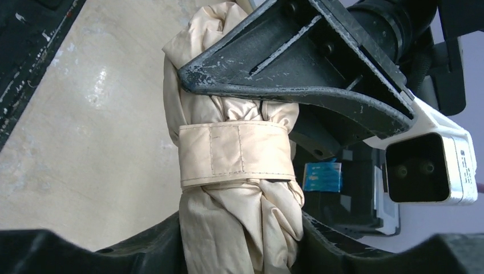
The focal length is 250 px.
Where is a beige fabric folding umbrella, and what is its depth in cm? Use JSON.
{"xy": [242, 200], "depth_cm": 10.1}
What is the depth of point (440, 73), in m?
0.198
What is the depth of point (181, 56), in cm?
12.6
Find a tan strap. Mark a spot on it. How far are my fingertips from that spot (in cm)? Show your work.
Where the fingertips would meet: at (242, 201), depth: about 14.6 cm
Tan strap: at (229, 150), depth: about 10.9 cm
Ahead = object depth - fingertip depth = 10.9 - 14.6 = -3.7 cm
Right of the fingertips: about -0.5 cm
Down from the fingertips: about -3.1 cm
Straight-line distance = sqrt(ahead^2 + right^2 + down^2) = sqrt((-3.7)^2 + (-0.5)^2 + (-3.1)^2) = 4.9 cm
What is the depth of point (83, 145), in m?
0.338
